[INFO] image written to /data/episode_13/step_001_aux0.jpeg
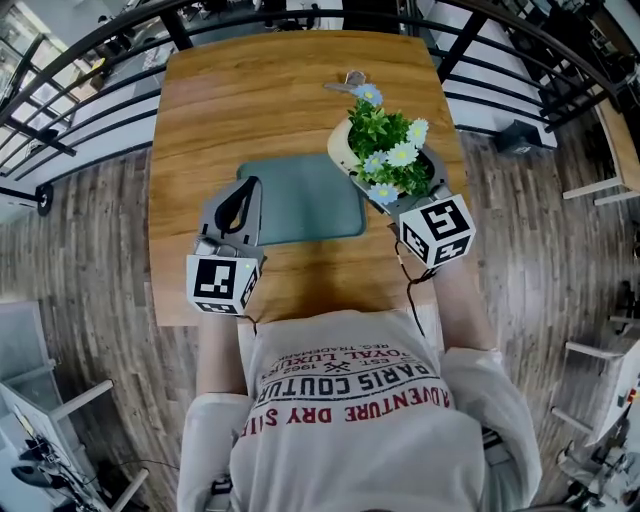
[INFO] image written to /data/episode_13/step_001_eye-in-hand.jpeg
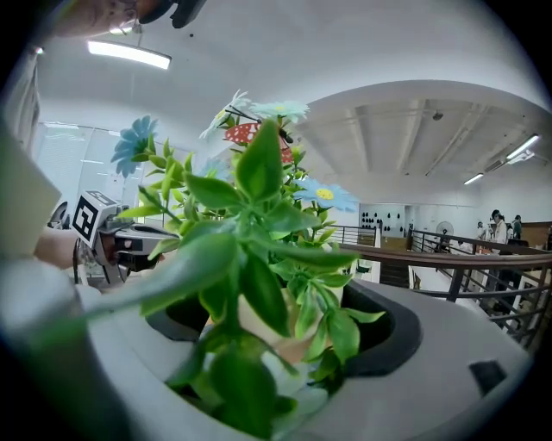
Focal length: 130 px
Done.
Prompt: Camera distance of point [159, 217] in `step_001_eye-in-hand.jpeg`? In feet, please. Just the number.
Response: 11.5

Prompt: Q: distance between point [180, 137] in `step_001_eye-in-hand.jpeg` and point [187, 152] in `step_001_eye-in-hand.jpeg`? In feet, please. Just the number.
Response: 1.1

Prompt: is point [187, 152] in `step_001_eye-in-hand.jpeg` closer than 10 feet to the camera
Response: Yes.

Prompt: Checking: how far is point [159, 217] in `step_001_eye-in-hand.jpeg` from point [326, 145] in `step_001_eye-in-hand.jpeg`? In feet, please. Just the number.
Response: 19.9

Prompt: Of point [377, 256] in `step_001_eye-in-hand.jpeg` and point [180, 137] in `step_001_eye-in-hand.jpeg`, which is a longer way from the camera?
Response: point [180, 137] in `step_001_eye-in-hand.jpeg`

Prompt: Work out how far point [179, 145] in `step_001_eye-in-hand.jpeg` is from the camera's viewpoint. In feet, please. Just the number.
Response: 6.5

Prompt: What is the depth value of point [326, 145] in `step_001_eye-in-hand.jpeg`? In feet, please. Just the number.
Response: 12.7

